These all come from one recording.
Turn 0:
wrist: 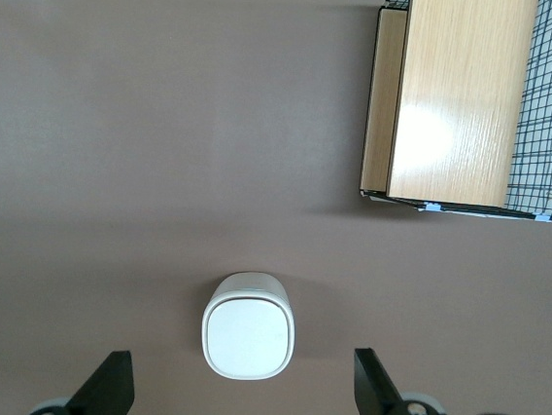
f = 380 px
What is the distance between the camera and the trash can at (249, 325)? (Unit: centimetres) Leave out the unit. 53.1
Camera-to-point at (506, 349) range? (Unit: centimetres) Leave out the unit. 68.6
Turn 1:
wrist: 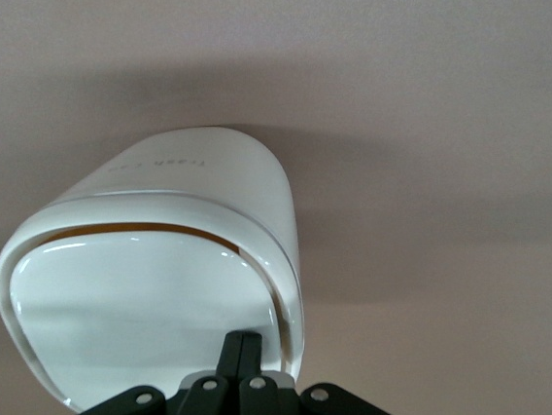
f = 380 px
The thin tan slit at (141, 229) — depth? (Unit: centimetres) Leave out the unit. 13.4
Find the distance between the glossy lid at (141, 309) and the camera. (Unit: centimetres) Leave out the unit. 14.8
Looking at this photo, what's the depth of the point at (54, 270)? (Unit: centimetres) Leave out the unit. 14.2
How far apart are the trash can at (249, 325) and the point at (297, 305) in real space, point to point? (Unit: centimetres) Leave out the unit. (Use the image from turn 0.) 15.8
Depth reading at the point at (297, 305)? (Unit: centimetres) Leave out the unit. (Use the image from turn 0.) 66.9
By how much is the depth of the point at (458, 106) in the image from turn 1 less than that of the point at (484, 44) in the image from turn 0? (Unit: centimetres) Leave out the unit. 24.2
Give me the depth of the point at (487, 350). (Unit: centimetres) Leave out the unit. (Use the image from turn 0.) 68.6
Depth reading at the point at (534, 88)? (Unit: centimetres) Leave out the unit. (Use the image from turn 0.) 47.9
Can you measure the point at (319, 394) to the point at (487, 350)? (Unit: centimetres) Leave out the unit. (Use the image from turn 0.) 32.2
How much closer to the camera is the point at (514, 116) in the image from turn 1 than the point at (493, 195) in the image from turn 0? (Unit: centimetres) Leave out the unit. 25.7
